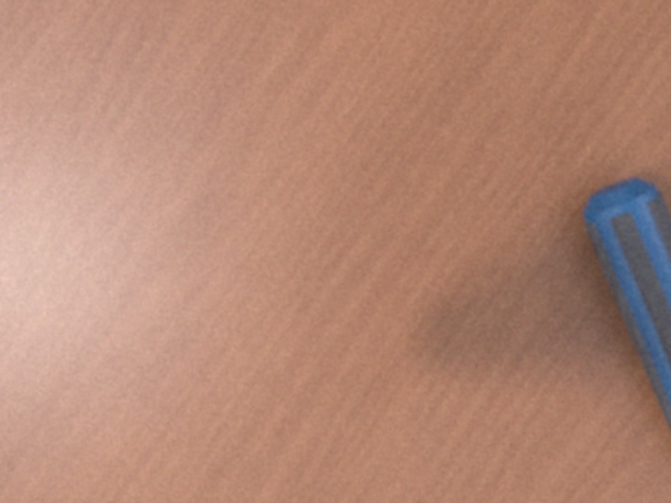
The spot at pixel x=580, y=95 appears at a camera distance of 19.1 centimeters.
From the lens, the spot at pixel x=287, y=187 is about 19.5 centimeters away.
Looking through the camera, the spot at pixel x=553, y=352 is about 19.7 centimeters away.
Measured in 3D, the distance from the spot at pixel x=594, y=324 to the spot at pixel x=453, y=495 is 5.3 centimeters.
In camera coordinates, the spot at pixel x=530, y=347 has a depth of 19.7 centimeters.
